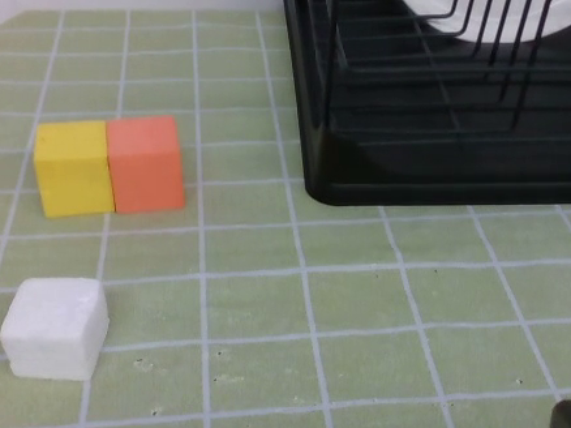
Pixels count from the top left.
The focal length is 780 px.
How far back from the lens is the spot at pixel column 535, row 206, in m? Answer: 0.436 m.
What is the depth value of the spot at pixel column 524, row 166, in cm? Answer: 42.8 cm.
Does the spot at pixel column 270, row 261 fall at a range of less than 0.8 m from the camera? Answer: Yes.
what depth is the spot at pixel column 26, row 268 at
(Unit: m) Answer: 0.390 m.
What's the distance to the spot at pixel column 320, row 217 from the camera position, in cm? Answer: 42.5 cm.
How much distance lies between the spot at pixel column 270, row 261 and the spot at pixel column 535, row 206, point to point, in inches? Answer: 6.1 in.
